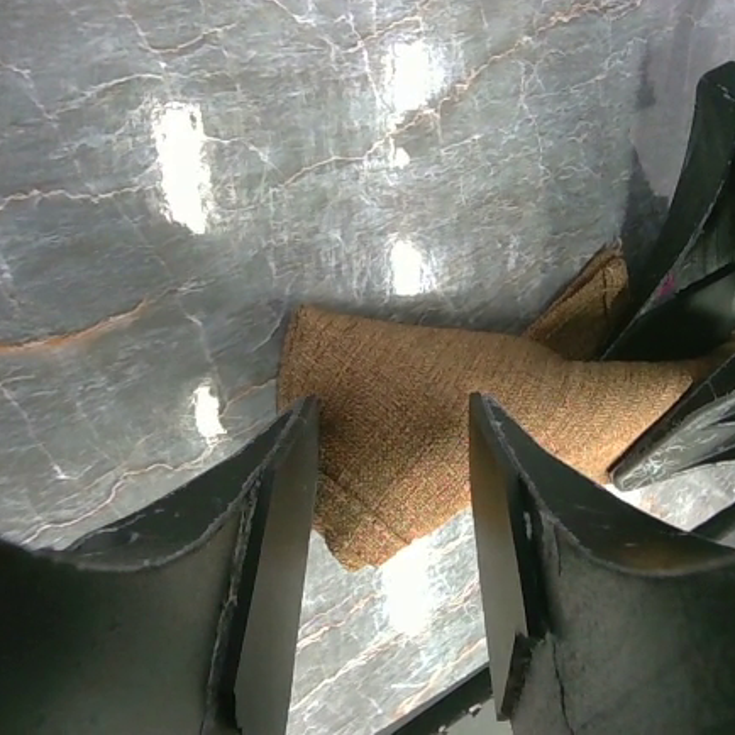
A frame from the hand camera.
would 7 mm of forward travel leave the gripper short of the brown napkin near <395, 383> Yep
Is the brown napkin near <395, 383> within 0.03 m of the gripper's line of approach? Yep
